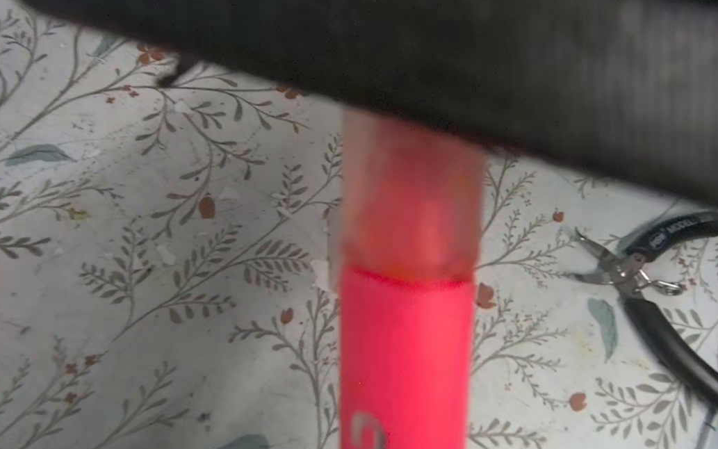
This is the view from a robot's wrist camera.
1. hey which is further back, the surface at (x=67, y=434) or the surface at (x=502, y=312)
The surface at (x=502, y=312).
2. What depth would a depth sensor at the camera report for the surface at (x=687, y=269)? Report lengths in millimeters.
231 mm.
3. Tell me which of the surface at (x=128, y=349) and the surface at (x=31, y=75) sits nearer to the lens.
The surface at (x=128, y=349).
